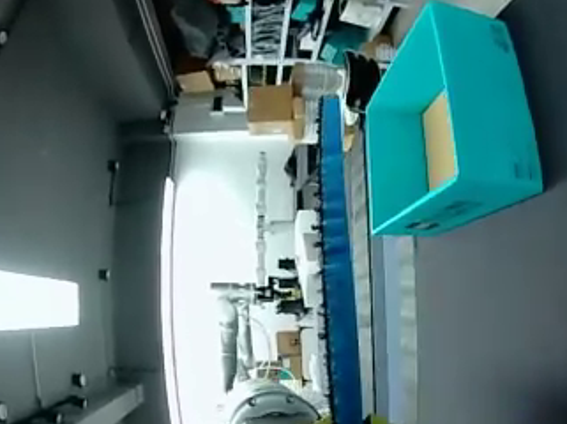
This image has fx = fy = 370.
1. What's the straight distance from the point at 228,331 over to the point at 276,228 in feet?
8.7ft.
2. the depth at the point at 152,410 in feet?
14.0ft.
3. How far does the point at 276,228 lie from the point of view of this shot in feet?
14.0ft.
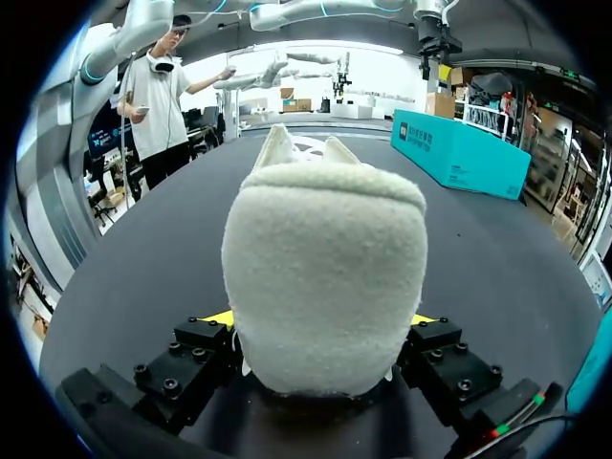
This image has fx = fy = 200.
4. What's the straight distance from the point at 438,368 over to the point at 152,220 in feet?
1.2ft.
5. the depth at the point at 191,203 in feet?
0.9ft.
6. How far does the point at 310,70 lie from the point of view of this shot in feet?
5.4ft.
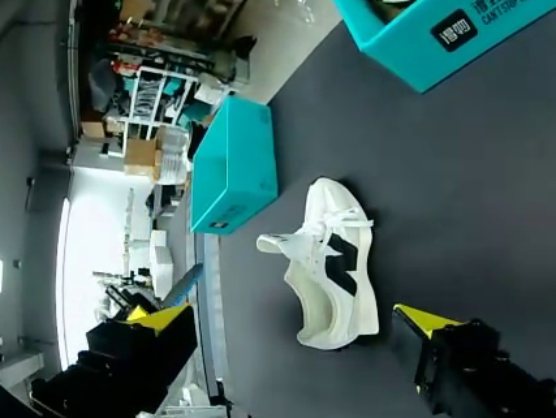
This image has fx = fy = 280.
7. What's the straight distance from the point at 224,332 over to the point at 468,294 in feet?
3.0ft.
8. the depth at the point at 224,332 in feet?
3.2ft.
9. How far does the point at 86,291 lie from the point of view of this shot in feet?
11.8ft.
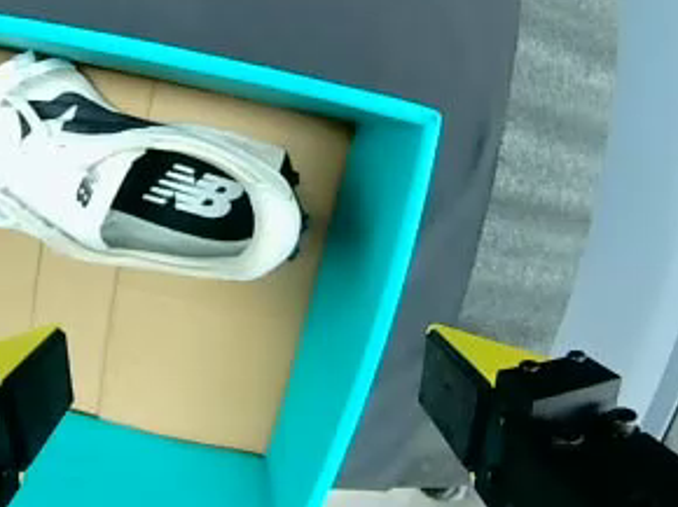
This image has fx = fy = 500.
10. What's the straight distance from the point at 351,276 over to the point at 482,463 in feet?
0.7ft.
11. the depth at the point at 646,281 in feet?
2.1ft.
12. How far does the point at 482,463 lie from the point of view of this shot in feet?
0.3ft.
